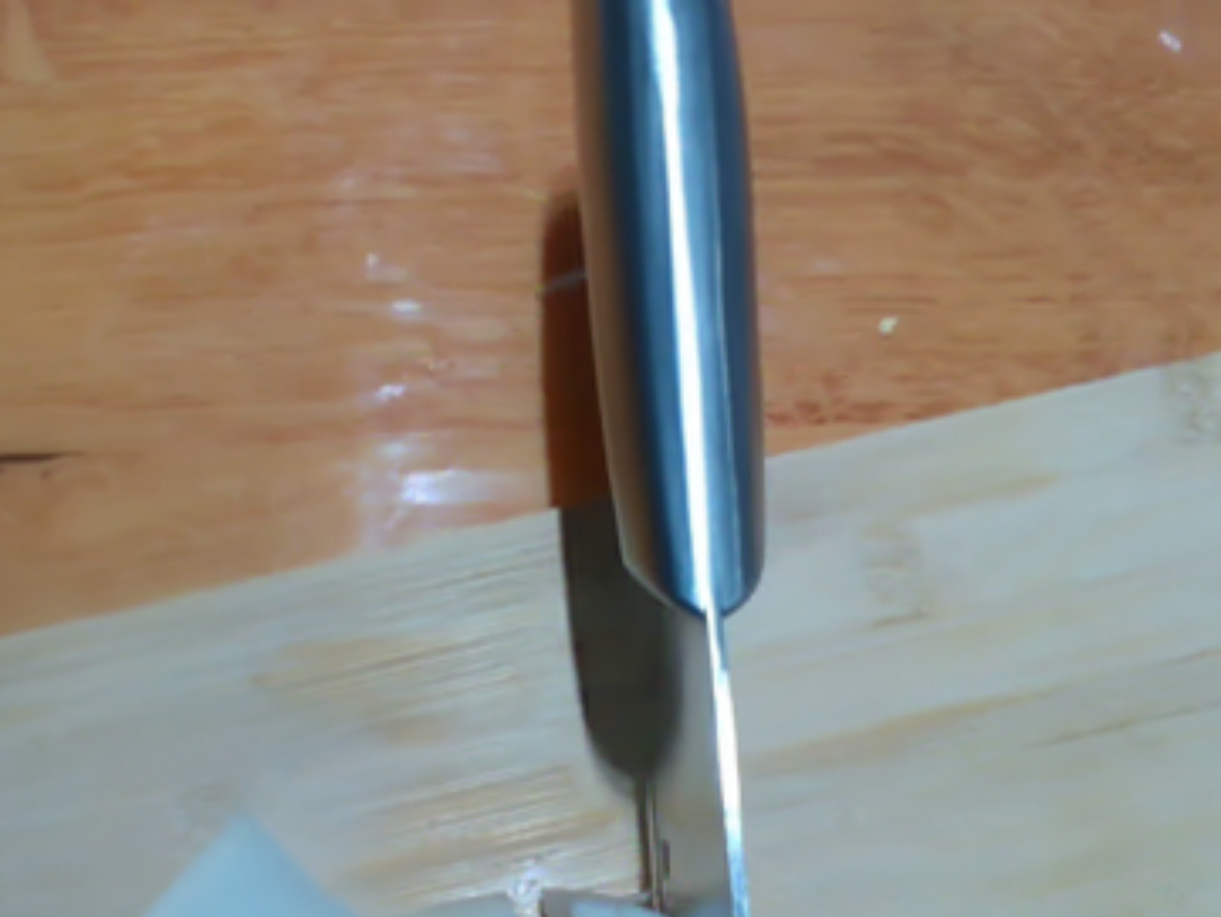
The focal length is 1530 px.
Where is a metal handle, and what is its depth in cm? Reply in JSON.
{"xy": [664, 137], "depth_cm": 18.4}
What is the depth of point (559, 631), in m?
0.283
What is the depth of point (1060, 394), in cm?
28.8
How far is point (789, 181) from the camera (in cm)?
31.7
